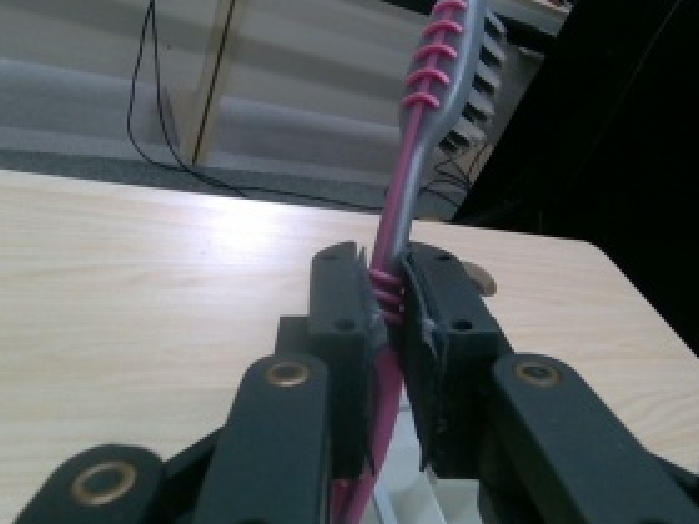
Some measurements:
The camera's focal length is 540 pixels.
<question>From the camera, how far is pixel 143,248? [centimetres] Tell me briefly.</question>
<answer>Pixel 143,248 is at a depth of 40.5 cm.</answer>
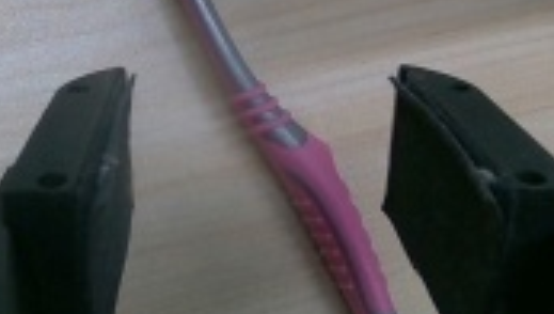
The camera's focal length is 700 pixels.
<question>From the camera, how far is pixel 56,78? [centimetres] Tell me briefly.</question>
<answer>Pixel 56,78 is at a depth of 12.6 cm.</answer>
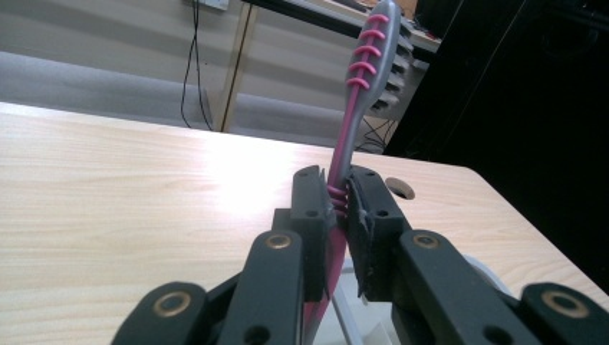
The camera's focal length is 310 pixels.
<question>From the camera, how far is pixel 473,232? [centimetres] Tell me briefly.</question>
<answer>Pixel 473,232 is at a depth of 44.8 cm.</answer>
